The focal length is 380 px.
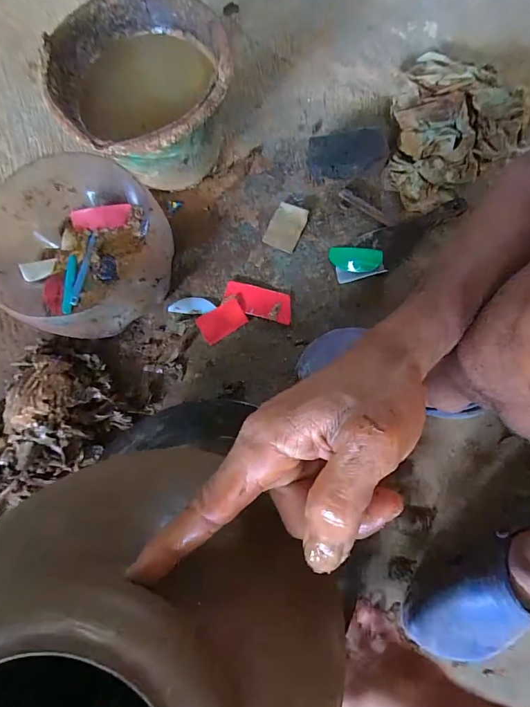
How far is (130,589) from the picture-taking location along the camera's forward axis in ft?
0.557

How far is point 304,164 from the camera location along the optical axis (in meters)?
0.658

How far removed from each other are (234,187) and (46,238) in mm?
310

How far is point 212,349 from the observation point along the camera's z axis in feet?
1.951

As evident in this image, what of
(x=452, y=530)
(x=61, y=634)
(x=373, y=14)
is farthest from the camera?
(x=373, y=14)

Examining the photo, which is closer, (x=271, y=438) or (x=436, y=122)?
(x=271, y=438)

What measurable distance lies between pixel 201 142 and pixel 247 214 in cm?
12.3

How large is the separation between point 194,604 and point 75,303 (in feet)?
1.778

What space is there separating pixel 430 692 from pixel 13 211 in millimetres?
770

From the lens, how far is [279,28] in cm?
76.7

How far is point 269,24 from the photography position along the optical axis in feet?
2.518

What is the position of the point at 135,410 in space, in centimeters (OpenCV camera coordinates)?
(-18.6, 8.3, 57.6)

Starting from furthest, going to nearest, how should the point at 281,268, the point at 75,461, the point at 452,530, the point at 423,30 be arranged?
the point at 423,30 > the point at 281,268 > the point at 75,461 > the point at 452,530

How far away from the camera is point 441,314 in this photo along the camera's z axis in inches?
8.86

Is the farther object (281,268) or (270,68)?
(270,68)

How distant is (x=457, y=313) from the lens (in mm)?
228

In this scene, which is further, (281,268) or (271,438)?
(281,268)

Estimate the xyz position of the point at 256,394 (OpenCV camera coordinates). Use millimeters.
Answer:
(-11, 61, 575)

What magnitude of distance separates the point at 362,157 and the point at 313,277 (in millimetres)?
213

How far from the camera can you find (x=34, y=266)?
62.4 centimetres

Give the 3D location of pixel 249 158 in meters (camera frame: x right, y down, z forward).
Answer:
(-0.025, -0.338, 0.664)

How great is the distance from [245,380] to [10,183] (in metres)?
0.428

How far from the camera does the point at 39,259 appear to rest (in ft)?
2.075
